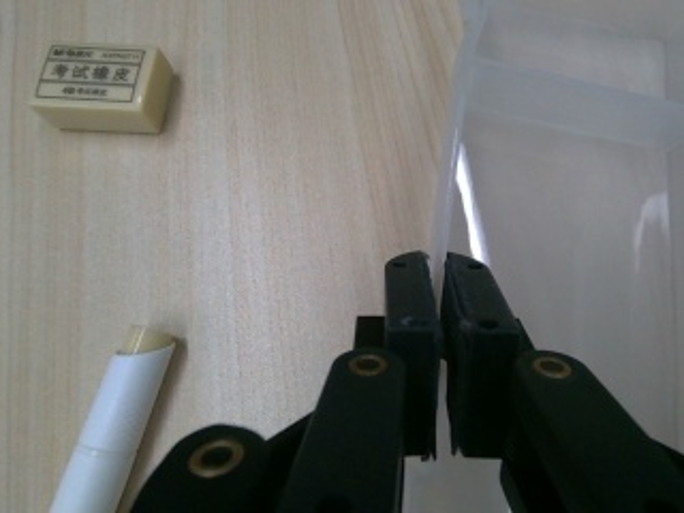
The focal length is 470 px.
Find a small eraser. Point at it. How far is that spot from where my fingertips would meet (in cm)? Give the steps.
Where the fingertips would meet: pixel (423, 283), depth ≈ 11.2 cm
Small eraser: pixel (101, 90), depth ≈ 12.9 cm
Forward = object depth − fingertip depth = 12.9 − 11.2 = 1.7 cm
Right of the fingertips ≈ -8.8 cm
Down from the fingertips ≈ -5.3 cm
Distance = √(forward² + right² + down²) = √(1.7² + (-8.8)² + (-5.3)²) = 10.4 cm
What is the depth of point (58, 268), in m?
0.127
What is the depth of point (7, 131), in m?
0.139
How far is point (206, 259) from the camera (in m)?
0.128
